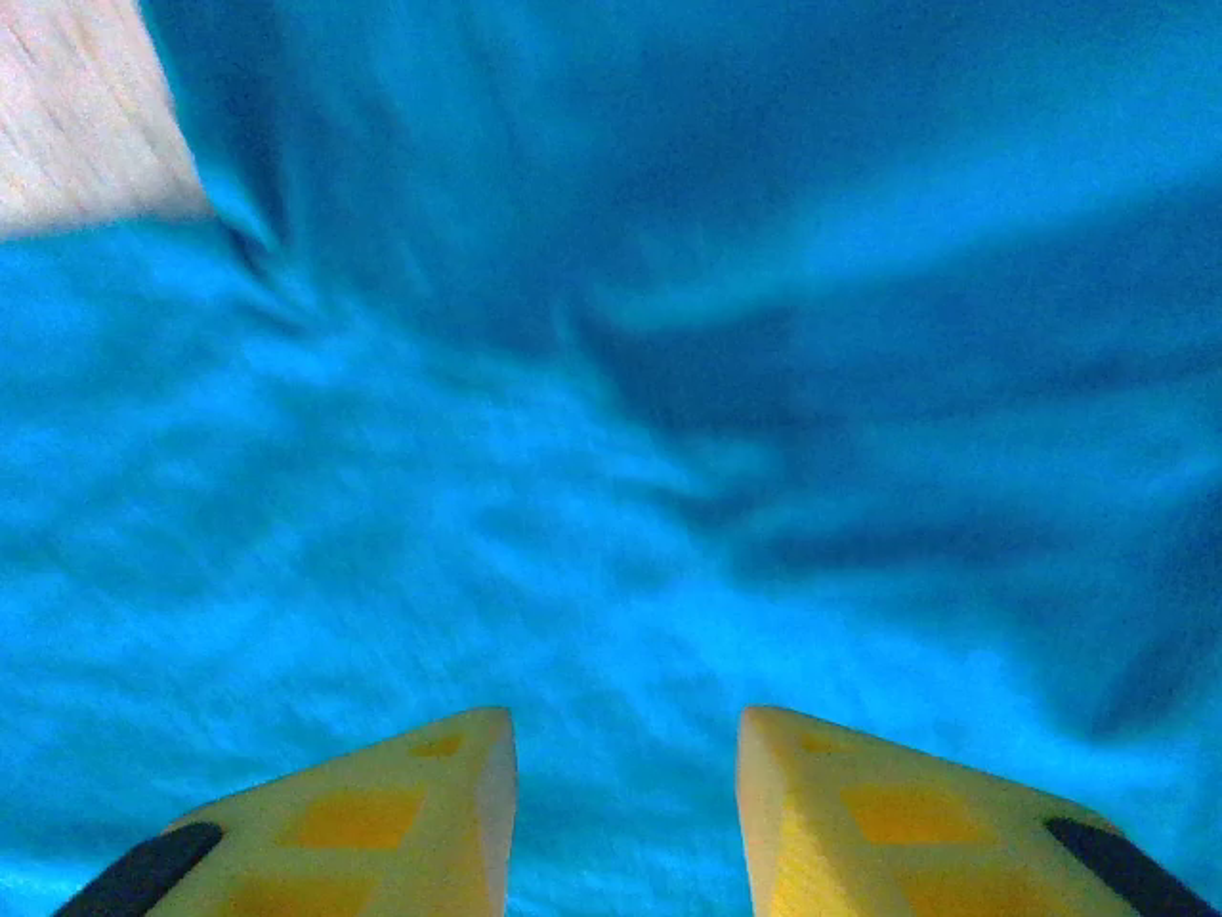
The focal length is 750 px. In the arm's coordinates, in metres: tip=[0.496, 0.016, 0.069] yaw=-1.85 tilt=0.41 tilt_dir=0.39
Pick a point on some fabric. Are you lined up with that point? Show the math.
Fabric: pixel (625, 371)
Where the gripper would land: (691, 616)
Error right in the image ≈ -0.012 m
Error up in the image ≈ 0.045 m
Image right, in the arm's axes = (cos(yaw), sin(yaw)) = (cos(-1.85), sin(-1.85)) = (-0.276, -0.961)
Image up, in the arm's axes = (-sin(yaw), cos(yaw)) = (0.961, -0.276)
Move = error right · image right + error up · image up = -0.012 · (-0.276, -0.961) + 0.045 · (0.961, -0.276) = (0.047, -0.001) m
New position = tip + move = (0.496, 0.016) + (0.047, -0.001) = (0.543, 0.015) m
Length of the move = √(0.047² + (-0.001)²) = 0.047 m
Lined up (within 0.02 m)? 0.047 ≥ 0.02, so no
